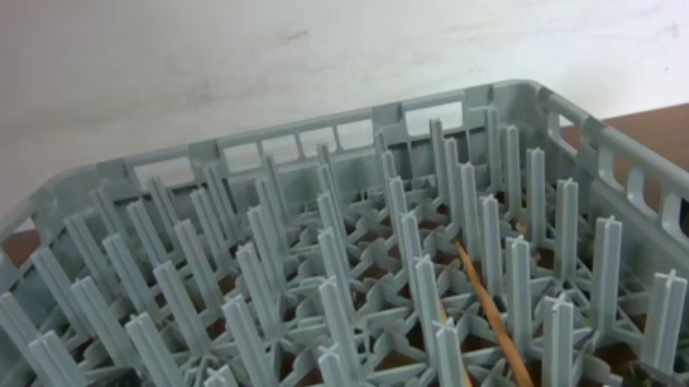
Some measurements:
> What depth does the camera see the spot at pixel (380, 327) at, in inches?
13.0 in
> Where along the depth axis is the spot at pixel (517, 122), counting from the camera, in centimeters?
49.3 cm
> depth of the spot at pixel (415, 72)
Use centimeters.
58.7 cm
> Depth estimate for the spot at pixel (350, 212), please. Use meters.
0.497 m
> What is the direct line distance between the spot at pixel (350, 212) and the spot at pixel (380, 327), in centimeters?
18.3 cm
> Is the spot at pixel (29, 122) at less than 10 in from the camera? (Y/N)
N
